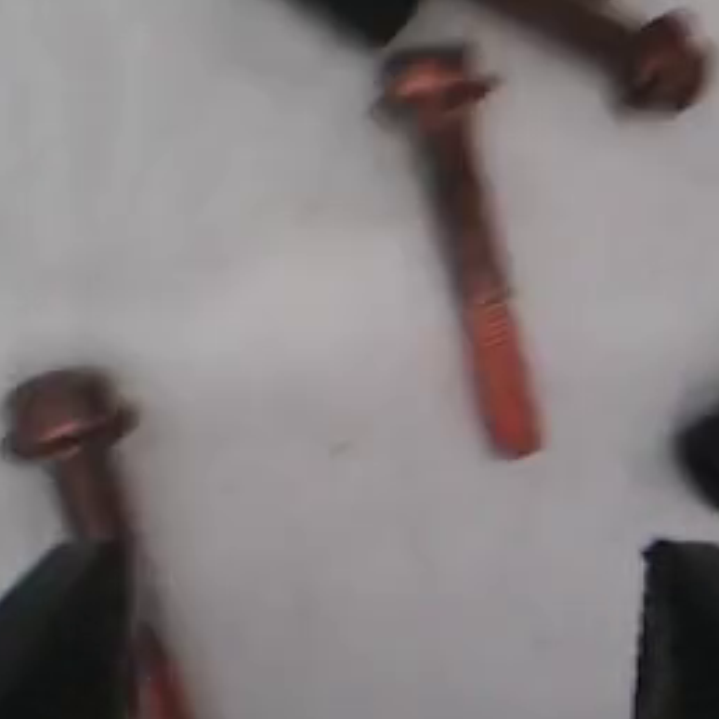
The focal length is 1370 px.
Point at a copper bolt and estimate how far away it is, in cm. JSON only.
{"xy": [433, 87], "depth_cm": 22.4}
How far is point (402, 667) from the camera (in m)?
0.240
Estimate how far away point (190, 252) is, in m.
0.223
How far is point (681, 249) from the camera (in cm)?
26.0
